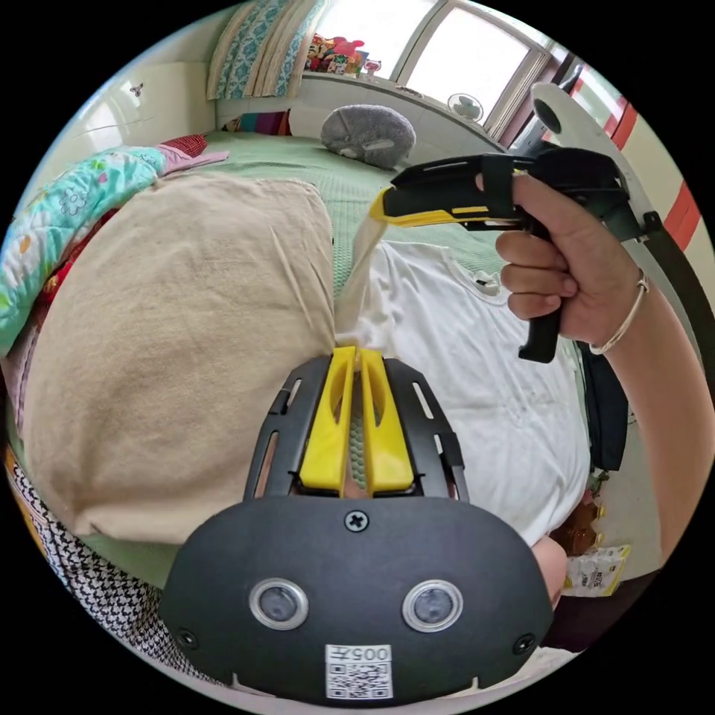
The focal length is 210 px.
Along the camera's viewing axis, the shirt seen at column 477, row 365 is 28.1 cm out.
Between the point at column 234, row 471 and the point at column 462, row 321, the greater distance from the camera belongs to the point at column 462, row 321.
The estimated depth of the point at column 281, row 202 from the camera is 18.1 cm.
The distance from the camera to the point at column 482, row 424 exceeds that to the point at column 264, row 326 by 10.3 cm.
Depth-wise, the point at column 337, row 232 exceeds the point at column 229, row 247 by 18.5 cm.
The shirt seen at column 477, row 365 and the point at column 264, row 326 sit about 28.0 cm from each other.
